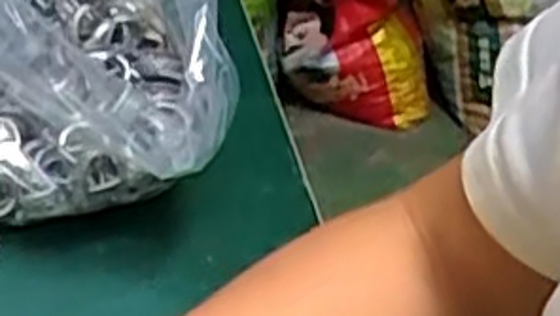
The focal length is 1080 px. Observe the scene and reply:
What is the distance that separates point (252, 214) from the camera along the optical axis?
1.858ft

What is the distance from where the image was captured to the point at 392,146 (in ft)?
6.270

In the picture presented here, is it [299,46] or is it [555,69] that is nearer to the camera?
[555,69]

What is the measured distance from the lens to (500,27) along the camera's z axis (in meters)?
1.883

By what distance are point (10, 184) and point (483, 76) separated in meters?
1.538

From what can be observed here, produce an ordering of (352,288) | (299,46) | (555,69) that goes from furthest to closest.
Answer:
1. (299,46)
2. (352,288)
3. (555,69)

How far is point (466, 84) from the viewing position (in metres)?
1.951

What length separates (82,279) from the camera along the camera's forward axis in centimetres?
50.6

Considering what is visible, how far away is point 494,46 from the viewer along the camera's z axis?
189.8 centimetres

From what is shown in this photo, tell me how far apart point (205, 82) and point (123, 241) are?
0.336 feet

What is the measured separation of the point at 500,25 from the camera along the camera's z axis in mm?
1885

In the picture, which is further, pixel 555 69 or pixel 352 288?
pixel 352 288

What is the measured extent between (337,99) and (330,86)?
32 millimetres

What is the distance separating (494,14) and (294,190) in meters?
1.374

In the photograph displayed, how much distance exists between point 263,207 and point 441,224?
0.179 metres

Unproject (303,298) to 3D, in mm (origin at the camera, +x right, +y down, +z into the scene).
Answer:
(8, 49, 386)

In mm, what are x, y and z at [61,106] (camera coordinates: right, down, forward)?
(-101, -24, 499)

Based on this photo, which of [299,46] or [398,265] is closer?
[398,265]

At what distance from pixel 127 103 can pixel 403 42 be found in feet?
4.673

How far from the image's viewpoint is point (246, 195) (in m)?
0.559

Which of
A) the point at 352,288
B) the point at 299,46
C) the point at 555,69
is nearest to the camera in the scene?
the point at 555,69

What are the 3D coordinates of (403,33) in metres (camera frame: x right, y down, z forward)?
(0.215, -0.217, 1.884)

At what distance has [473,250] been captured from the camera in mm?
410
